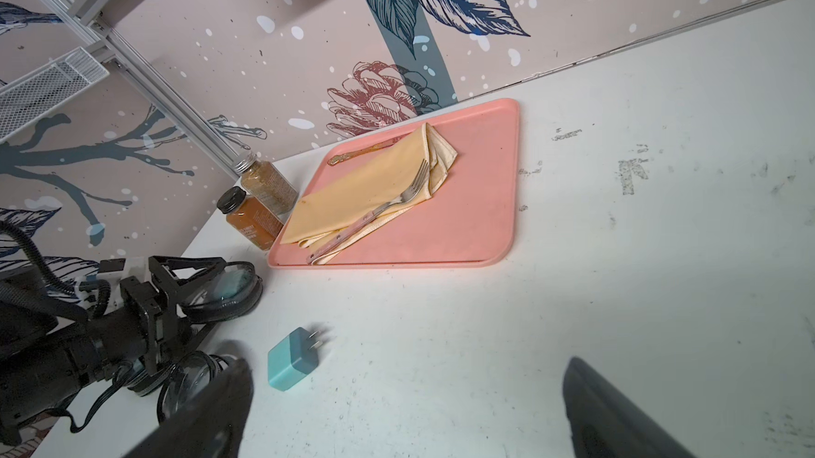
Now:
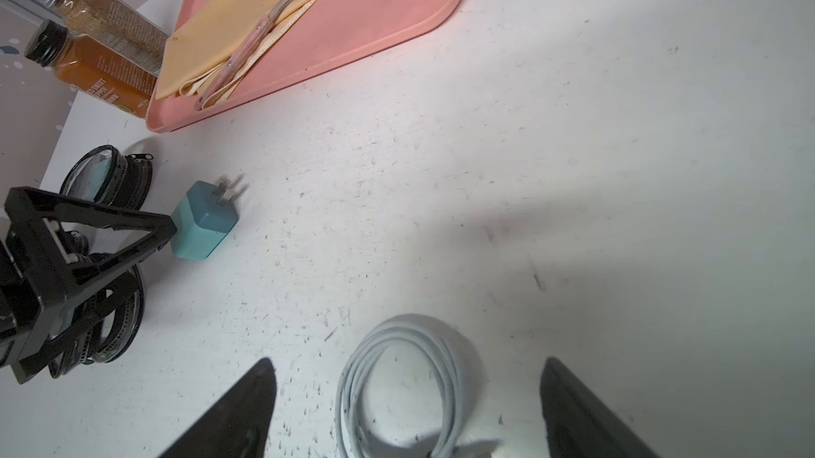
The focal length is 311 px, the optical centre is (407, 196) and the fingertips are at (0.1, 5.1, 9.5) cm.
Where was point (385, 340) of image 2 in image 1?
out of view
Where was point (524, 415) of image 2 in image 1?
out of view
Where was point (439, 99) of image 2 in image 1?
[482, 322]
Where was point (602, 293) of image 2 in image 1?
out of view
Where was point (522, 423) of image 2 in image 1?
out of view
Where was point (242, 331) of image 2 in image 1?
out of view
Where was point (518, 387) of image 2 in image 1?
out of view
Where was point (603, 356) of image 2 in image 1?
out of view
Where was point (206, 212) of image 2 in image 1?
[299, 356]
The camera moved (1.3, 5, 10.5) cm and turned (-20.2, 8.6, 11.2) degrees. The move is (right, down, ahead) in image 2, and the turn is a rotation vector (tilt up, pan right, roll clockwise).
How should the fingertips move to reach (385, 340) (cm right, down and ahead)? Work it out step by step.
Same point in image 1: out of view, so can't triangulate
Depth by eye ~ 16.8 cm
Right of the camera ~ -1.2 cm
Down from the camera ~ 7.2 cm
From the fingertips = (right, down, depth) - fingertips = (-1.2, 7.2, 16.8) - (0.1, 5.1, 9.5) = (-1.3, 2.1, 7.3) cm
Between the fingers? no
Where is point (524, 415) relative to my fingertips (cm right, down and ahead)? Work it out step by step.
Same point in image 1: out of view, so can't triangulate
Depth by eye ~ 13.4 cm
Right of the camera ~ 5.1 cm
Down from the camera ~ 8.8 cm
From the fingertips = (right, down, depth) - fingertips = (5.1, 8.8, 13.4) - (0.1, 5.1, 9.5) = (5.0, 3.7, 3.9) cm
Between the fingers? no
